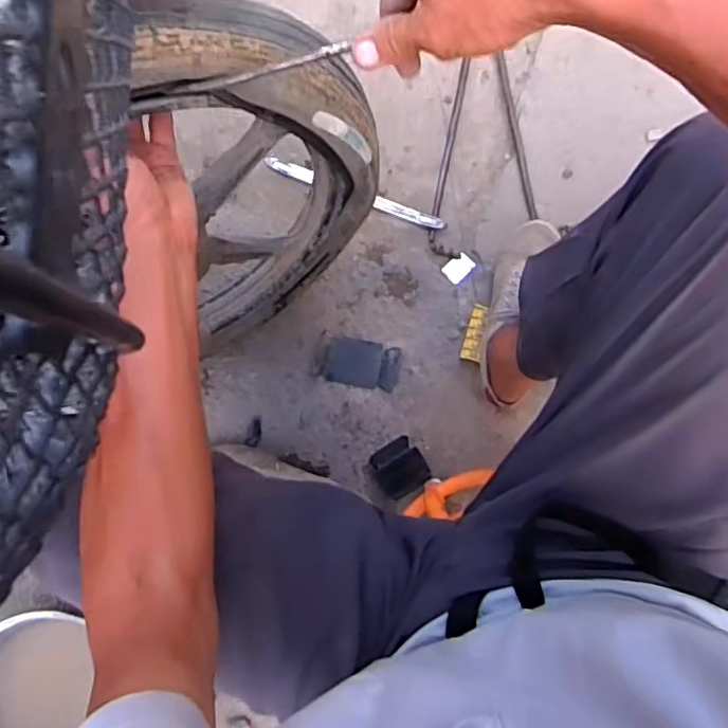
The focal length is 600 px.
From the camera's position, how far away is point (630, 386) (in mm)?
480

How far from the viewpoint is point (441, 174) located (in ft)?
2.964

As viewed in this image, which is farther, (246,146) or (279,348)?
(279,348)

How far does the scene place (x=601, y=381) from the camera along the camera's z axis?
0.497 metres

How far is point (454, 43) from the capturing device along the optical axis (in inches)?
13.33

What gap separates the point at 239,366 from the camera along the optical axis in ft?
2.918

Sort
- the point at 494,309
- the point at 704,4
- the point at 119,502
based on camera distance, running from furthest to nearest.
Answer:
the point at 494,309
the point at 119,502
the point at 704,4

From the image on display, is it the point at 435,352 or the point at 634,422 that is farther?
the point at 435,352

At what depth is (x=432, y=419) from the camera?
90.2 centimetres

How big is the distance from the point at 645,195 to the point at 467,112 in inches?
20.31

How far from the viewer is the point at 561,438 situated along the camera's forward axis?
529 mm

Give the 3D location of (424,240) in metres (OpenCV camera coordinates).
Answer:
(0.091, -0.185, 0.900)

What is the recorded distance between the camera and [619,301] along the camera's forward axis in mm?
484

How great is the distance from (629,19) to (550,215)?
2.069 feet

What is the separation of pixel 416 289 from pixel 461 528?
417 mm

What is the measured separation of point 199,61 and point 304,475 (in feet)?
1.832

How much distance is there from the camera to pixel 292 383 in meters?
0.896

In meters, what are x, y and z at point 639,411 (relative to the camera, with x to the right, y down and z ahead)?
(0.220, 0.038, 0.479)

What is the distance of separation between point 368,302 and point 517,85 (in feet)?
1.293

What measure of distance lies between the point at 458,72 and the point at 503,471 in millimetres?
626

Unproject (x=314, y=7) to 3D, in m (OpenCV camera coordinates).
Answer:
(-0.074, -0.535, 0.902)

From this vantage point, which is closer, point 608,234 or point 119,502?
point 119,502

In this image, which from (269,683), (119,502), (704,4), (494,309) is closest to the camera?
(704,4)
